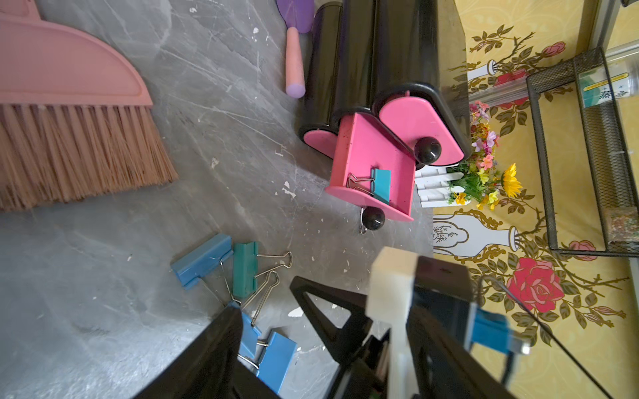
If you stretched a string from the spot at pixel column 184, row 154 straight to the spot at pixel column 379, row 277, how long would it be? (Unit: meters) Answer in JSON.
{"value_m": 0.205}
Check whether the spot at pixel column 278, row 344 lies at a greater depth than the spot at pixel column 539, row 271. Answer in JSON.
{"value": false}
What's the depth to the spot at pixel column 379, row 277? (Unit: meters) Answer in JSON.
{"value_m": 0.106}
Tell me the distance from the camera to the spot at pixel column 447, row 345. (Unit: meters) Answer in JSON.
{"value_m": 0.069}
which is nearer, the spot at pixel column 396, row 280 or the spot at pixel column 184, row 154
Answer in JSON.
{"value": "spot at pixel column 396, row 280"}
